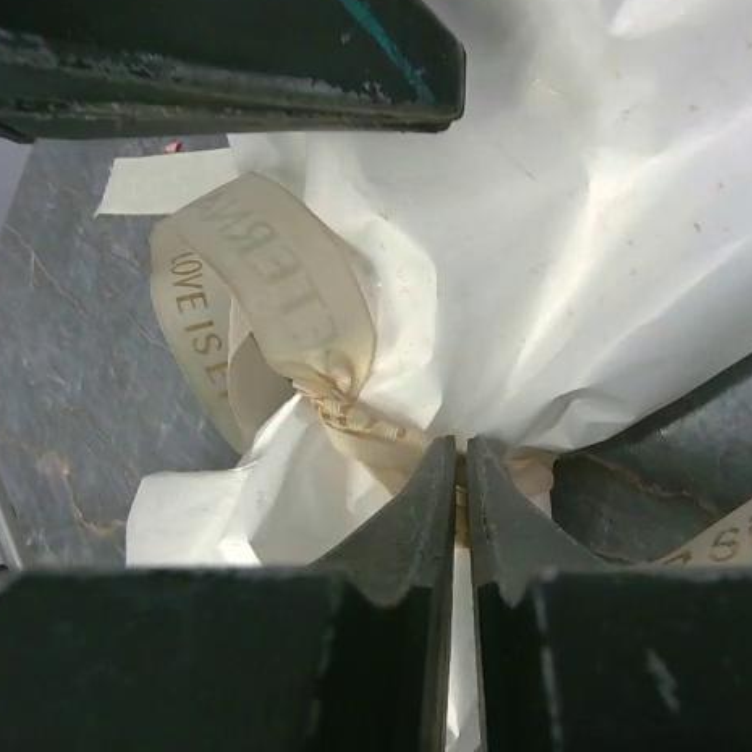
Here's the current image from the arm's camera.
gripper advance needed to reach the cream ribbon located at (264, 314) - 2.8 centimeters
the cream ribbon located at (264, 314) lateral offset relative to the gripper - left 4.8 centimeters
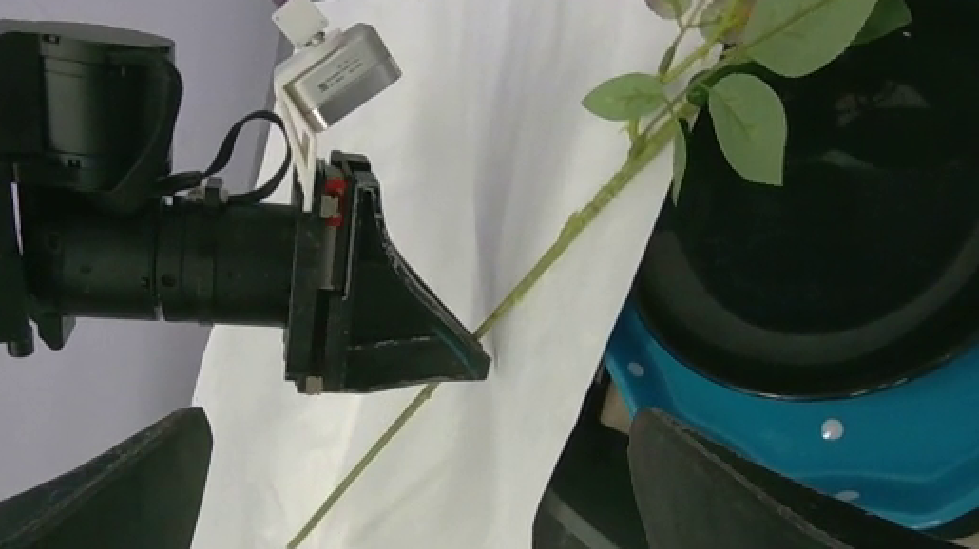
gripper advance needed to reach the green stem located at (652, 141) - 16.7 centimeters
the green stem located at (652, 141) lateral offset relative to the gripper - right 9.3 centimeters
